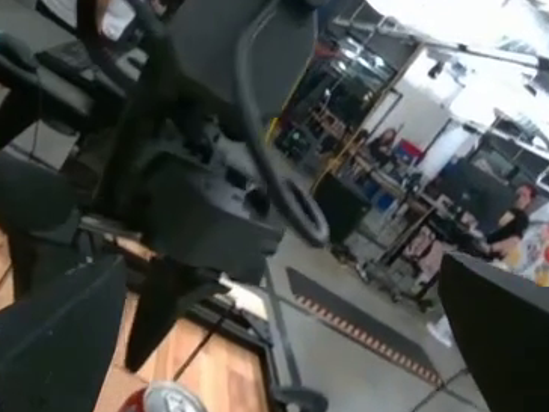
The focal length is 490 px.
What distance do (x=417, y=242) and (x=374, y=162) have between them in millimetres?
987

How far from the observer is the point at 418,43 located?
509.1 centimetres

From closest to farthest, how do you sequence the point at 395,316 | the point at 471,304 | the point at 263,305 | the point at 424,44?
1. the point at 471,304
2. the point at 263,305
3. the point at 395,316
4. the point at 424,44

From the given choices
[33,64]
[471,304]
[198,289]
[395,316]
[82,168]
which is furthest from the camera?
[395,316]

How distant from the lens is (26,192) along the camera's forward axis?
215 mm

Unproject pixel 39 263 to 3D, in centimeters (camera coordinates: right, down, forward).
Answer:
(-11.5, 2.8, 23.3)

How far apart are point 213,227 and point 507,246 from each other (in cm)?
478.2

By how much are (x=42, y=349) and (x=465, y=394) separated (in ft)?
13.935

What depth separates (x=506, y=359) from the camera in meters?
0.087

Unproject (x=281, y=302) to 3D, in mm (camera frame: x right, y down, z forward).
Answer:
(36, 605, 3106)

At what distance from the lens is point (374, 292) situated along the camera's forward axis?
14.921 ft

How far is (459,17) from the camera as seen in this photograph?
4.714 metres

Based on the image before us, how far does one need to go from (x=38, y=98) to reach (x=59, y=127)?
0.073m

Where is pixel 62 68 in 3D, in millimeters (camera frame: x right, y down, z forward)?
(-484, -313, 1068)

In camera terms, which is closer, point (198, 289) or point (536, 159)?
point (198, 289)

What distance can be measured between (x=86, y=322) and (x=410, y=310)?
16.421ft

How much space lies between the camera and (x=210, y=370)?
0.681 meters

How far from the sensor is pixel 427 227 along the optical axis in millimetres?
4817

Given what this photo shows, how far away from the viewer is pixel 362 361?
3.148 metres

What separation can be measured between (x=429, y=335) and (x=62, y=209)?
4684 mm

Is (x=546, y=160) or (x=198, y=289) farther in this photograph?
(x=546, y=160)

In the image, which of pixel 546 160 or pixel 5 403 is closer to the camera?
pixel 5 403

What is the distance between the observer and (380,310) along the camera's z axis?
13.865 feet
